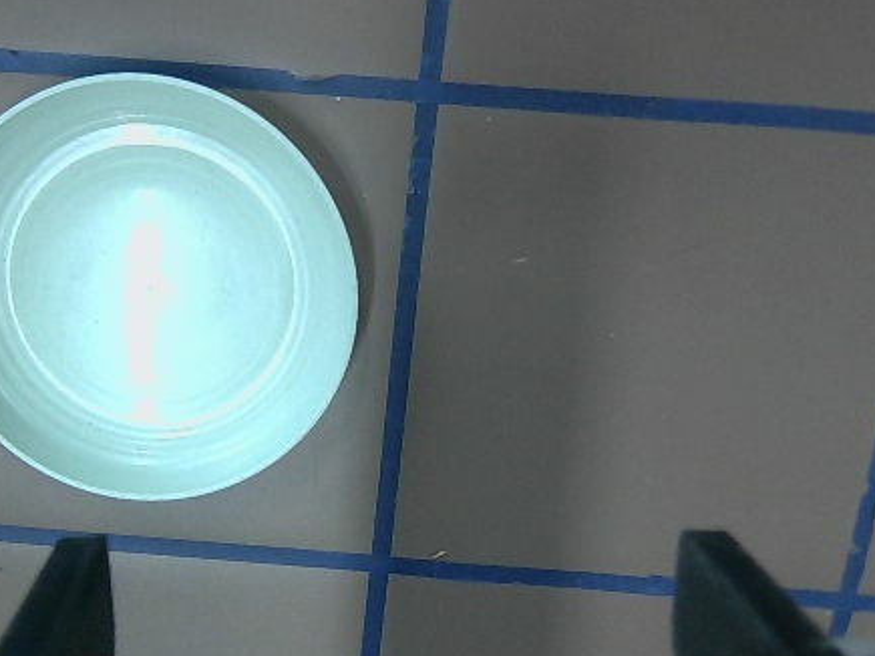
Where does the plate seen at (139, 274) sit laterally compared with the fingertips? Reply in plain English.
10.3cm to the left to line up with the plate.
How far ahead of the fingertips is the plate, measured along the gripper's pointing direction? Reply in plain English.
28.2cm more.
